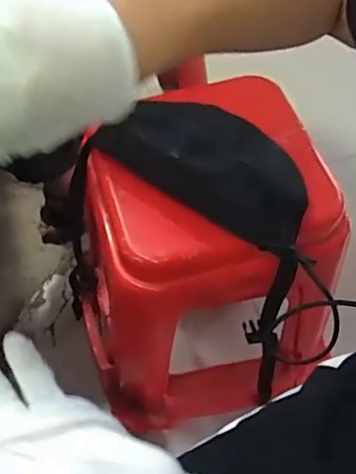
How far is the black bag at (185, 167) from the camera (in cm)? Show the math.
Edges: (101, 127), (294, 246)
True span ~ 26.7 cm
Span in the image = sqrt((294 - 101)**2 + (246 - 127)**2) = 227 px
Focal length ~ 540 px
Distance = focal length * true span / span in the image = 540 * 26.7 / 227 = 63.5 cm
